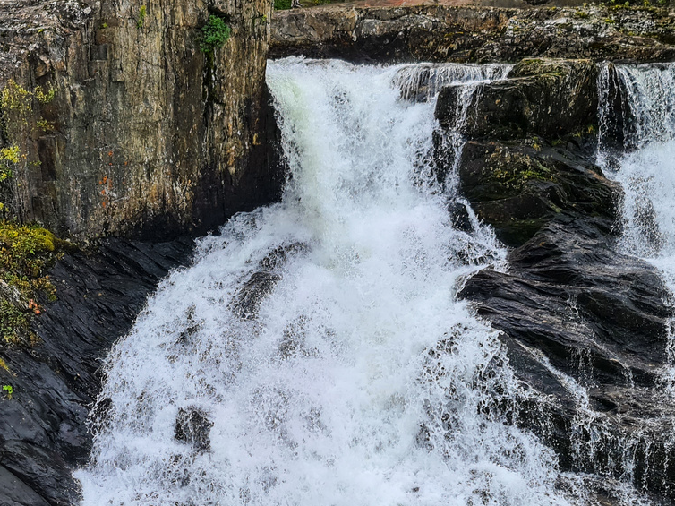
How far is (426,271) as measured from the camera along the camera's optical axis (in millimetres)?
13656

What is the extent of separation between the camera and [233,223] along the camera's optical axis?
15832 millimetres

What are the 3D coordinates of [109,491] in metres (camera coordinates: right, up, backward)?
(-3.13, -3.27, -10.03)

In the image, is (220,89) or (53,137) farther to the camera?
(220,89)

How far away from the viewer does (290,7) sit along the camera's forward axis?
2548 centimetres

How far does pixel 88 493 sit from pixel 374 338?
496cm

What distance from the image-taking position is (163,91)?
14236mm

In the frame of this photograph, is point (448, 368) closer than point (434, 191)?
Yes

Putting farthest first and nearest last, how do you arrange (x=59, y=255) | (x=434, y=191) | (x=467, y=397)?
(x=434, y=191) → (x=59, y=255) → (x=467, y=397)

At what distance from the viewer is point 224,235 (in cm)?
1554

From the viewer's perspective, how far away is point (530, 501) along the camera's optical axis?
30.8 ft

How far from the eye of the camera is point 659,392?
34.7ft

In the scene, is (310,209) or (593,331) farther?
(310,209)

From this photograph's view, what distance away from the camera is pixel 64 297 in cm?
1223

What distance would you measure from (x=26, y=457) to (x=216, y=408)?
2.83m

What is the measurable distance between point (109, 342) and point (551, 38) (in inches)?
496

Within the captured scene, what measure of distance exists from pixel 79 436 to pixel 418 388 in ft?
16.2

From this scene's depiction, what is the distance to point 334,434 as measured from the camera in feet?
35.4

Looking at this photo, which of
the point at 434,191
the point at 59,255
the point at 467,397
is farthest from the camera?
the point at 434,191

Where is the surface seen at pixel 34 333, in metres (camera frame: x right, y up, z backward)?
(-4.64, -1.22, -11.27)

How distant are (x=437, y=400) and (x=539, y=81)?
7.24m

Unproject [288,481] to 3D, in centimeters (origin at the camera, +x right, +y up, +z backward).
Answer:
(-66, -308, -1011)

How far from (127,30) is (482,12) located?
9.93 metres
